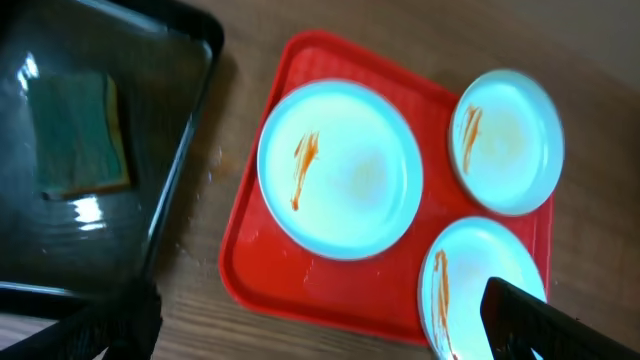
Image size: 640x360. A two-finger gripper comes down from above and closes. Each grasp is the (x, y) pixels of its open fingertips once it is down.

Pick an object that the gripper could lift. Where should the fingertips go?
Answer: [[28, 144], [137, 134]]

